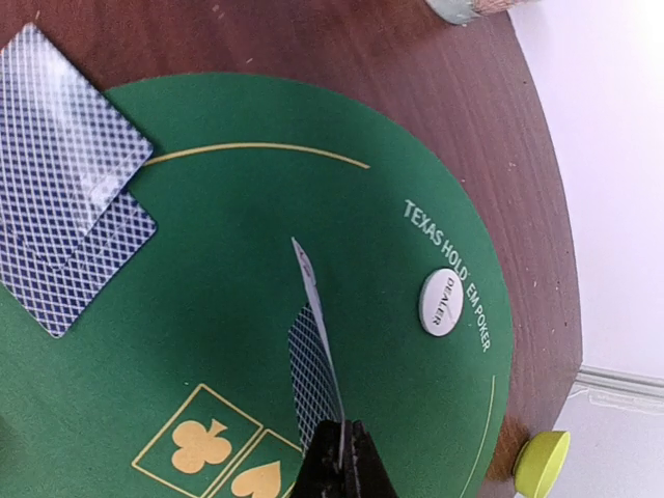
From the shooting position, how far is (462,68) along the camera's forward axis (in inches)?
10.23

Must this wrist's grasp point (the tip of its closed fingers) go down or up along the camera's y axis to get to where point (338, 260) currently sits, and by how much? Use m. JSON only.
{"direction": "up", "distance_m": 0.047}

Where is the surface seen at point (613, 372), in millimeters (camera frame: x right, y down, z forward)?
(540, 248, 509)

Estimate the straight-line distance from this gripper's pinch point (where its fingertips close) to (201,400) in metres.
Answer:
0.08

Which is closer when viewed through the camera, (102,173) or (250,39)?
(102,173)

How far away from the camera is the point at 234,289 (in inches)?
5.98

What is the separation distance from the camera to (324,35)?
178 mm

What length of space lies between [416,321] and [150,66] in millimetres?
209

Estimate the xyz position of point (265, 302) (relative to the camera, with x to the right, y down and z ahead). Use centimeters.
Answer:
(-3.3, 2.6, 16.1)

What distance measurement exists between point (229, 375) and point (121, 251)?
73mm

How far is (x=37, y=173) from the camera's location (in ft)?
0.32

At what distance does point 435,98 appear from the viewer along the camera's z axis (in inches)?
9.31

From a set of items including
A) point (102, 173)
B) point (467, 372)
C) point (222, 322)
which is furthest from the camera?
point (467, 372)

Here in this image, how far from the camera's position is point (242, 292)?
0.15 metres

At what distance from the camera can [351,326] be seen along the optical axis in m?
0.19

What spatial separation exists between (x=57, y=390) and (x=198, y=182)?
10.8cm

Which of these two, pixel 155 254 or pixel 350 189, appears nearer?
pixel 155 254

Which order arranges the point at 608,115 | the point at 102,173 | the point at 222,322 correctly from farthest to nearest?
1. the point at 608,115
2. the point at 222,322
3. the point at 102,173

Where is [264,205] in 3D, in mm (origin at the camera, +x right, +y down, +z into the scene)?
(-33, -18, 159)

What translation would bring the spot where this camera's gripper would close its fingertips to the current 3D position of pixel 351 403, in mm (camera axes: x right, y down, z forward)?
(7, 38, 101)

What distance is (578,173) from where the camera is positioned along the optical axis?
39.4 centimetres

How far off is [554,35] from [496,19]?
82 millimetres

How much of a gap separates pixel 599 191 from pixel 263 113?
0.45 metres

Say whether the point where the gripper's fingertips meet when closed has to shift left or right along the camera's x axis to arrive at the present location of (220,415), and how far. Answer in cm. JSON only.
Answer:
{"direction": "left", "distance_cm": 5.6}

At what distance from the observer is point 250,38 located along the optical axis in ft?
0.50

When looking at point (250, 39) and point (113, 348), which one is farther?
point (250, 39)

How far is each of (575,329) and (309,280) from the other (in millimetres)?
527
